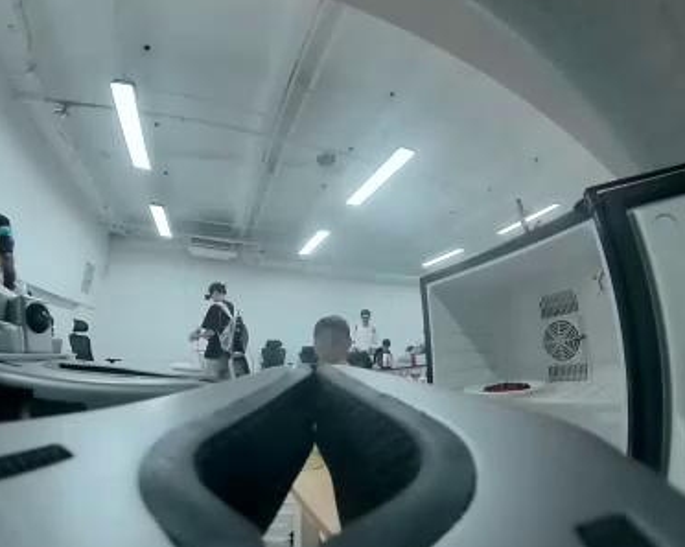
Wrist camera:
> Can you estimate how far the plate at (509, 389) is from the spot at (428, 56)? A rough figure will do. Write numbers in words.
Two hundred ninety centimetres
> For this image, determine the depth of the plate at (509, 389). A rough figure will do. Write numbers in words.
Forty-seven centimetres
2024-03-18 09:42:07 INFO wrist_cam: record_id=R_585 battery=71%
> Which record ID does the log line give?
The log line gives the record ID R_585.
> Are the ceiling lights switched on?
Yes, they are on.
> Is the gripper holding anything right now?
No, there is nothing visible between its dark fingers.
> Does the spot at (354, 301) sit beyond the 290 centimetres mark from the camera? Write 1 for yes and 0 for no.
1
> Taking the spot at (428, 56) as the closer one, how much farther is the spot at (115, 196)? A rough figure will do. Write numbers in words.
One hundred fifty-nine centimetres
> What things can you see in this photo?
I can see a gripper, an open white appliance with a plate inside, several people, office chairs and ceiling lights.
